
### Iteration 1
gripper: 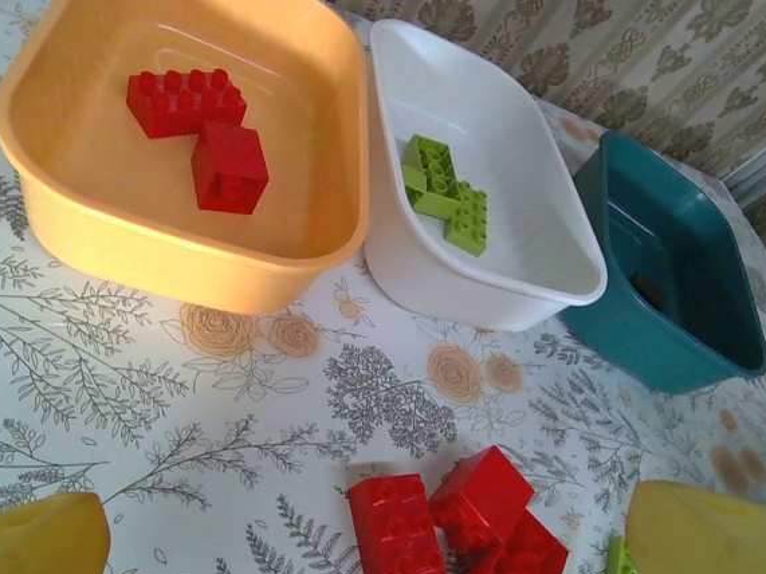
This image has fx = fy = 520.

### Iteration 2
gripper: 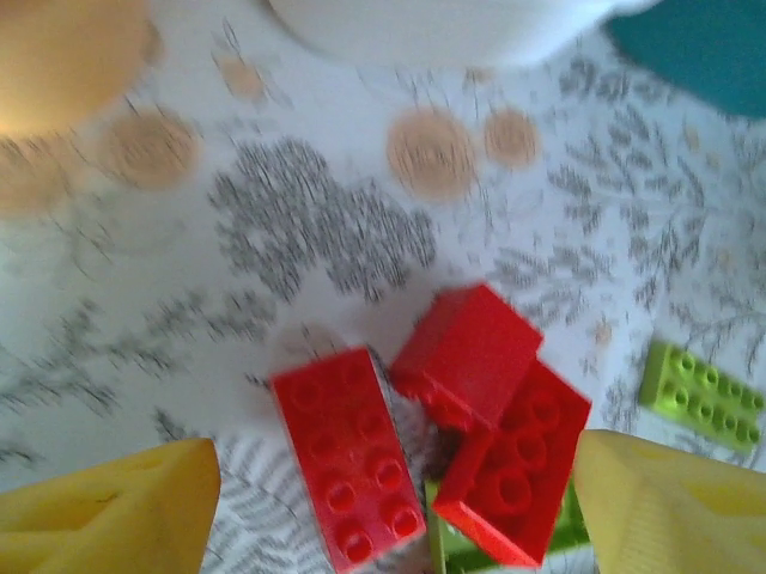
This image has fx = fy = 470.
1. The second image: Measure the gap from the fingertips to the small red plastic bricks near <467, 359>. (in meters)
0.06m
